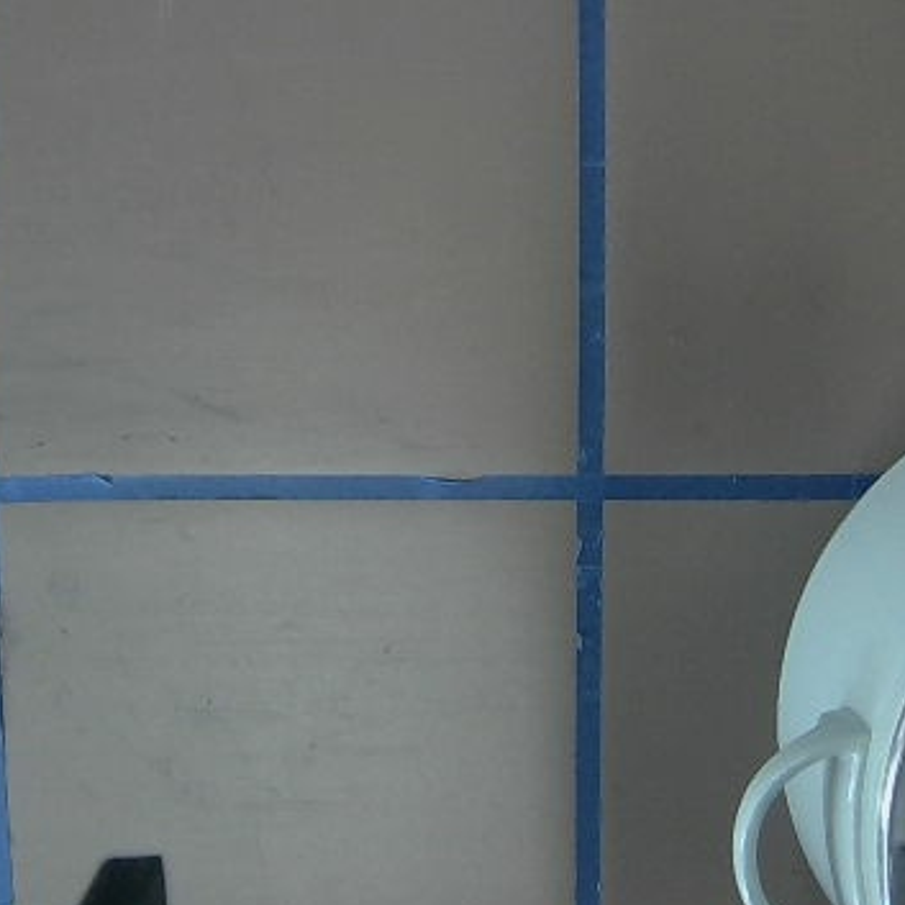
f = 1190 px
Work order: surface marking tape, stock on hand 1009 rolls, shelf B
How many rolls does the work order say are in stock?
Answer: 1009 rolls
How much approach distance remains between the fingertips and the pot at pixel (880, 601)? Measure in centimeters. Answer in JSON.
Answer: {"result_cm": 19.4}
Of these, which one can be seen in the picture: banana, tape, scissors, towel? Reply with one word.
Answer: Tape
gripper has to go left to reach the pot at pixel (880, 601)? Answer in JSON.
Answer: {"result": false}
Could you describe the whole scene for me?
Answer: A flat grey-brown surface is divided into sections by strips of blue tape. A pale, rounded container with a looped handle is partly visible at the lower right, and a small black shape pokes in at the bottom left.
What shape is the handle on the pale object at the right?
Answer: A curved loop
